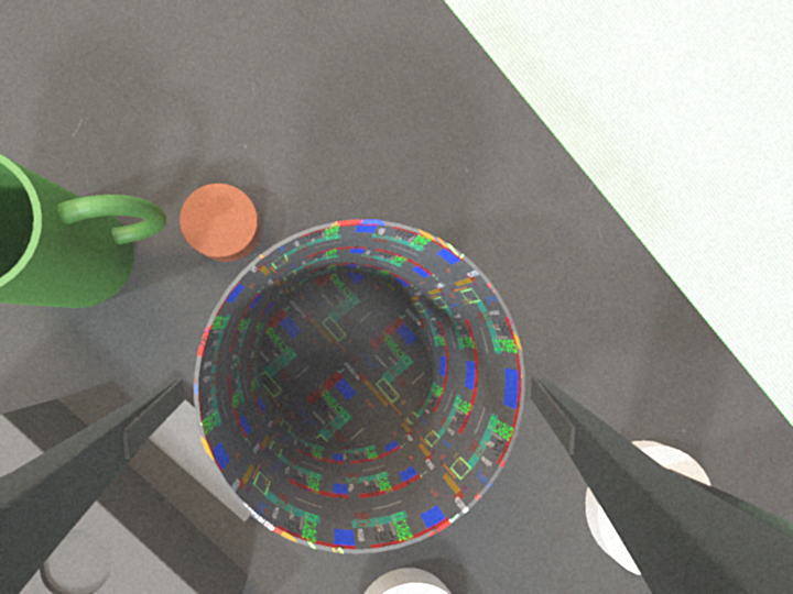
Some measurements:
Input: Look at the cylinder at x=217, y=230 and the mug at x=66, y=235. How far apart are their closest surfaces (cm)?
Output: ~1 cm
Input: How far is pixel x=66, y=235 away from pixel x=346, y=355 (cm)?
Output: ~17 cm
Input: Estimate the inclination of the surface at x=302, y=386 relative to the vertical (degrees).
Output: ~90 deg
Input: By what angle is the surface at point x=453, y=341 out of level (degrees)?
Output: ~89 deg
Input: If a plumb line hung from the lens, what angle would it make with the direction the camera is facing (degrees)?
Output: ~9 deg
